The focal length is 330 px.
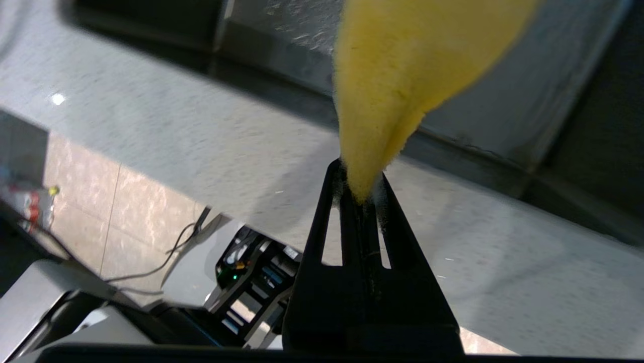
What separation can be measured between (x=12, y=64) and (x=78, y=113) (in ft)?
0.284

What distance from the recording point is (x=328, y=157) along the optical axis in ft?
0.800

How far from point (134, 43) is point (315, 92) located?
0.222m

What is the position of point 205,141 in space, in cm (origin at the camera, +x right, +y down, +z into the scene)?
(-9.9, -3.5, 26.8)

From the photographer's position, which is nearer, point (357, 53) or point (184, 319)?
point (357, 53)

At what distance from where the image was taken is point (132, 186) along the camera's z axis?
1454 millimetres

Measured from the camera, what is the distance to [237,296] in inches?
37.81

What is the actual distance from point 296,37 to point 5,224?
42.9 centimetres

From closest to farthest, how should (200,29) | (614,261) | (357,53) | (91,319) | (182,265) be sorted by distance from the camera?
1. (357,53)
2. (614,261)
3. (91,319)
4. (200,29)
5. (182,265)

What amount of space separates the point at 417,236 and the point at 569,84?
297mm

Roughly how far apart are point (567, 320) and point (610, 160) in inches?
6.12

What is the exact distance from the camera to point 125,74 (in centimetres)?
27.7

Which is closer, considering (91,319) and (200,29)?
(91,319)

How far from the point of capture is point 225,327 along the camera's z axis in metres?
0.757

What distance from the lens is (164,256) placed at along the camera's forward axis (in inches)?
57.61

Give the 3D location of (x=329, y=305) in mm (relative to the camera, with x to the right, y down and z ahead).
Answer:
(1, 27, 70)

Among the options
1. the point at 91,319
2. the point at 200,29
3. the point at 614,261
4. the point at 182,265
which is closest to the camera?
the point at 614,261

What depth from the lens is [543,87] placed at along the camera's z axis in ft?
1.251

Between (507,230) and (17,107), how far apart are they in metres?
0.453

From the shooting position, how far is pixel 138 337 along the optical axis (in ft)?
1.205

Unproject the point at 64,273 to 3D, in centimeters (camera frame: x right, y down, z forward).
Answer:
(-30.2, 10.5, 37.1)

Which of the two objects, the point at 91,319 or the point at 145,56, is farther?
the point at 91,319

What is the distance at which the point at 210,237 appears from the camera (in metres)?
1.056
